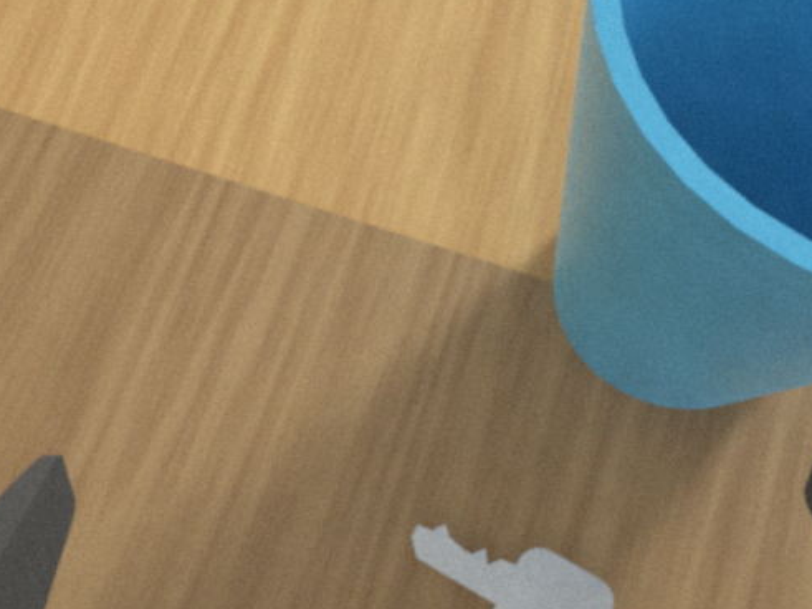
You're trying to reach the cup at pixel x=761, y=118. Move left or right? Right
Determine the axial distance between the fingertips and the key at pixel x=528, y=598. 1.7 cm
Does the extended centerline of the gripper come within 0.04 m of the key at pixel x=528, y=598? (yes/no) No
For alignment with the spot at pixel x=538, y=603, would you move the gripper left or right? Right
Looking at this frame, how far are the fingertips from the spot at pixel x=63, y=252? 11.6 cm
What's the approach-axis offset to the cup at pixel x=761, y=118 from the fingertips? 6.8 cm
